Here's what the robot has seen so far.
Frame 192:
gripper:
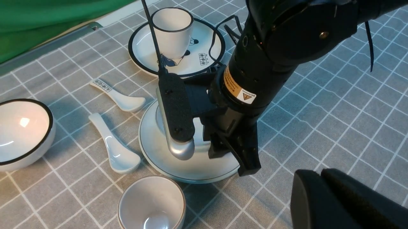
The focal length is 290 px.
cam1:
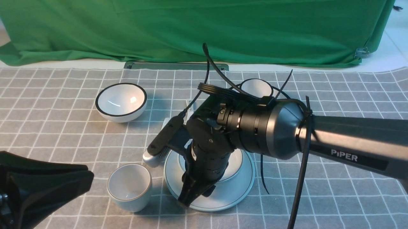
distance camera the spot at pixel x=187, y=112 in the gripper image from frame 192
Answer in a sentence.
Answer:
The spot at pixel x=187, y=112 in the gripper image from frame 192 sits 0.282 metres from the camera.
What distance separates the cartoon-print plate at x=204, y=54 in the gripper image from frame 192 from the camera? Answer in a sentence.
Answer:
The camera is separated from the cartoon-print plate at x=204, y=54 in the gripper image from frame 192 by 0.574 metres.
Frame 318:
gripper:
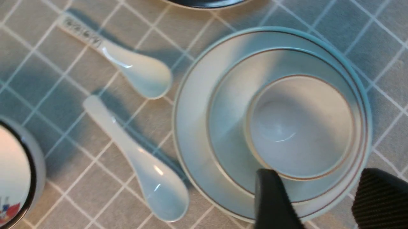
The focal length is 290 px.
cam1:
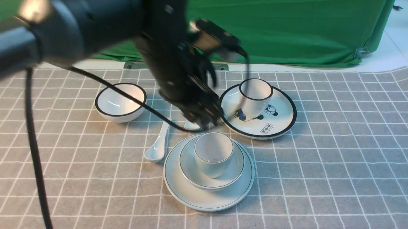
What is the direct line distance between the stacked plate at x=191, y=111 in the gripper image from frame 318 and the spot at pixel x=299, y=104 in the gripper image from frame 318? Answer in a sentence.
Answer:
In the real scene, the stacked plate at x=191, y=111 in the gripper image from frame 318 and the spot at pixel x=299, y=104 in the gripper image from frame 318 are separated by 0.101 metres, point to point.
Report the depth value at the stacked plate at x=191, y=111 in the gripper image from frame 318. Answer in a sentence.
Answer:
From the lens, the stacked plate at x=191, y=111 in the gripper image from frame 318 is about 0.260 metres away.
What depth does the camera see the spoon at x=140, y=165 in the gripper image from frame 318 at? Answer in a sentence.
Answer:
The spoon at x=140, y=165 in the gripper image from frame 318 has a depth from the camera of 0.275 metres.
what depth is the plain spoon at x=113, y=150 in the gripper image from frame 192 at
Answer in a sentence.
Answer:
The plain spoon at x=113, y=150 in the gripper image from frame 192 sits 0.438 metres from the camera.
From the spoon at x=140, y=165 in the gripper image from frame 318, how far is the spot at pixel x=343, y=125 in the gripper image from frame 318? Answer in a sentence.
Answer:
The real-world distance between the spoon at x=140, y=165 in the gripper image from frame 318 and the spot at pixel x=343, y=125 in the gripper image from frame 318 is approximately 0.194 metres.
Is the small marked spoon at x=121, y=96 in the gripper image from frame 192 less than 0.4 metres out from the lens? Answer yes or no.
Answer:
no
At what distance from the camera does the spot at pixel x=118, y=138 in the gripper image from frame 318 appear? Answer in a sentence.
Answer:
The estimated depth of the spot at pixel x=118, y=138 in the gripper image from frame 318 from the camera is 0.274 metres.
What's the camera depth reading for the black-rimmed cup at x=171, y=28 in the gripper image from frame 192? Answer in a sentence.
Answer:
The z-distance from the camera to the black-rimmed cup at x=171, y=28 in the gripper image from frame 192 is 0.538 metres.
